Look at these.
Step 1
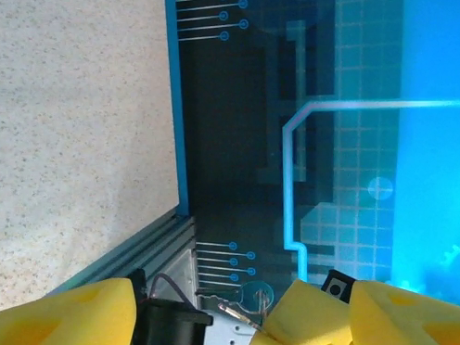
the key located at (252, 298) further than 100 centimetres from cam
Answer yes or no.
no

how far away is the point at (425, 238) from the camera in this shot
65 centimetres

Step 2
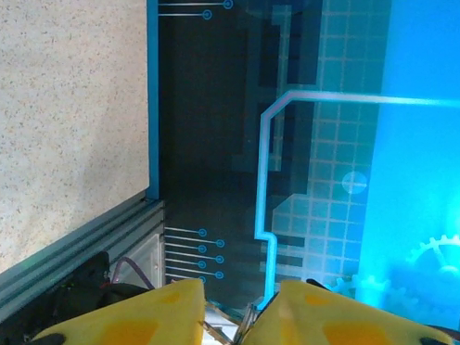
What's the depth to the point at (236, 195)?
72 centimetres

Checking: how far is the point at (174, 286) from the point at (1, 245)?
37 centimetres

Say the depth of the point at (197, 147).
72 centimetres

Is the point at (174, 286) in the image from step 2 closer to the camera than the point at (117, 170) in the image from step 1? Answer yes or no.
yes

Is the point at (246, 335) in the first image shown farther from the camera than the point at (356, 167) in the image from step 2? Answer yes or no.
no

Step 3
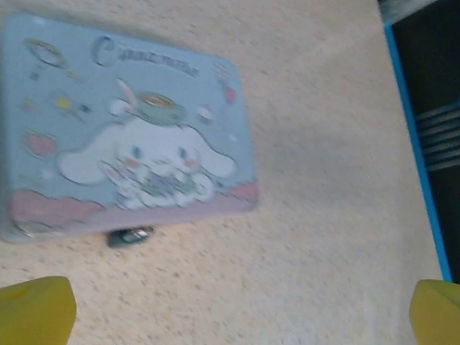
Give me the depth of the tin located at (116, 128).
23 centimetres

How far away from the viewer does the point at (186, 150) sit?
26 centimetres

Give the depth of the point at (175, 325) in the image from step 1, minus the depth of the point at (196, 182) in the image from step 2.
-31 centimetres

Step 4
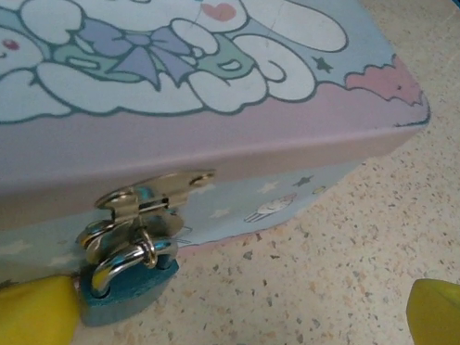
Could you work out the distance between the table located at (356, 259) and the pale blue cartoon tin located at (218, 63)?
12 centimetres

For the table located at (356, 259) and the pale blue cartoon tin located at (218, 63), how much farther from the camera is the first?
9 centimetres

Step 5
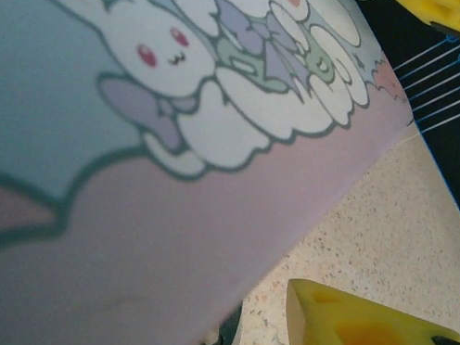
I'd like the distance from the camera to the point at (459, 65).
52 centimetres

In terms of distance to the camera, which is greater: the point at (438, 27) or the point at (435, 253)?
the point at (435, 253)

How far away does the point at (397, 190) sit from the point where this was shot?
32 centimetres

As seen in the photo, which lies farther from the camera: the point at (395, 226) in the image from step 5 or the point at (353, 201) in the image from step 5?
the point at (395, 226) in the image from step 5

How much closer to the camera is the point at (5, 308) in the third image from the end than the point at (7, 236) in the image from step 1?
28 centimetres

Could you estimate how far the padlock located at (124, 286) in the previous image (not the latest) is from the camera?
9 centimetres

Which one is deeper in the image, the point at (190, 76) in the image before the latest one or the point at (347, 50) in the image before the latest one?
the point at (347, 50) in the image before the latest one

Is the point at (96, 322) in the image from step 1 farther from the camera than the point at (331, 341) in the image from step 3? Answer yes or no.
no

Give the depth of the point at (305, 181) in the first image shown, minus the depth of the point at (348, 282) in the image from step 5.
50 centimetres

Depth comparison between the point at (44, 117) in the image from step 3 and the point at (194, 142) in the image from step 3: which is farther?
the point at (194, 142) in the image from step 3

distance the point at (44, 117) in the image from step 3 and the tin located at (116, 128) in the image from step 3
4 centimetres

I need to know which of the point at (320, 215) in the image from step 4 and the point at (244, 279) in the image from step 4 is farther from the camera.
the point at (320, 215) in the image from step 4

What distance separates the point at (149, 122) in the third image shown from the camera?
24 centimetres

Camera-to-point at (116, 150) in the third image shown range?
22 centimetres

